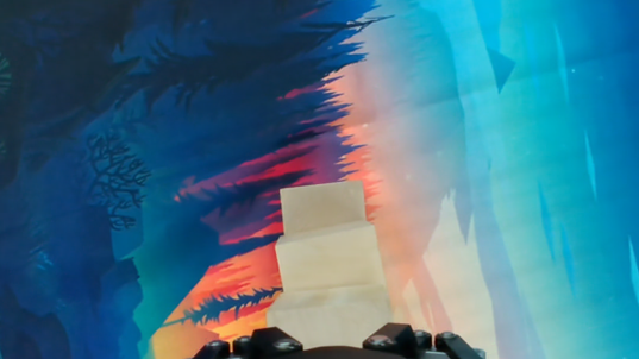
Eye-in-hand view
farther from lens, the point at [256, 176] or the point at [313, 215]	the point at [256, 176]
the point at [42, 143] depth (from camera)	433 millimeters
the point at [313, 215] to the point at [618, 63] dist	291 millimeters
depth of the point at [559, 216]	441 millimeters
distance from the point at [559, 216] to the point at [42, 143]	422 millimeters
camera depth of the point at [606, 14]	449 millimeters
